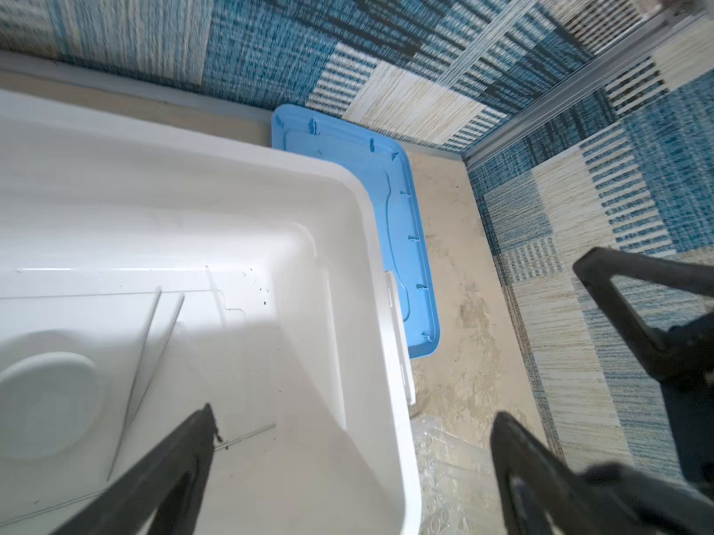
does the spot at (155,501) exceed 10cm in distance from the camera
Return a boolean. false
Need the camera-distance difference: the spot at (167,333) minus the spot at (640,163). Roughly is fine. about -20cm
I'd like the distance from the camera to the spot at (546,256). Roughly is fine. about 60cm
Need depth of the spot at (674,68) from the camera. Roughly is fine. about 44cm
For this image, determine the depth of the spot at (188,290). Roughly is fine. about 29cm
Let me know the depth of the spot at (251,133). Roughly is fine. about 38cm
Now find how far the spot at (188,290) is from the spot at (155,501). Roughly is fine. about 26cm
